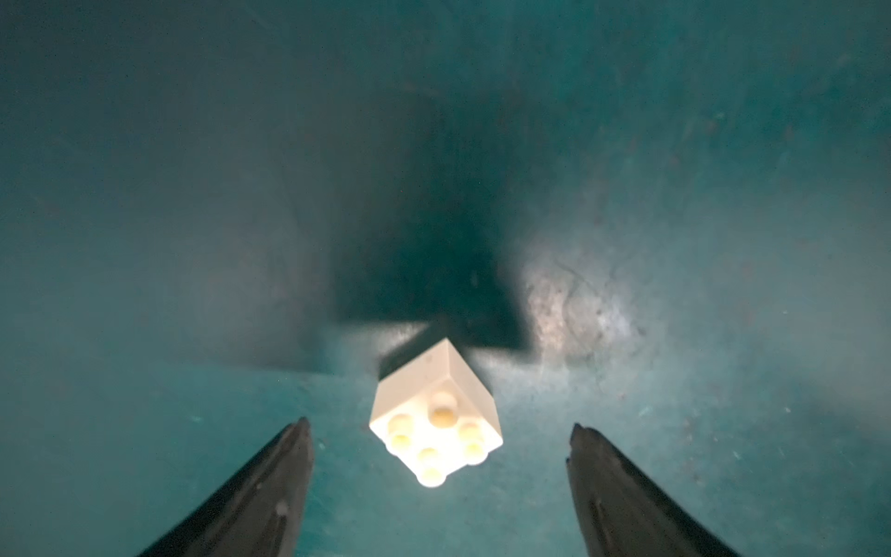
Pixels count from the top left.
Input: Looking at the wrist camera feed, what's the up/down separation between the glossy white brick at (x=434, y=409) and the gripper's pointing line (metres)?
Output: 0.010 m up
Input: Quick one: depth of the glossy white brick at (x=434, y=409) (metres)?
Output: about 0.094 m
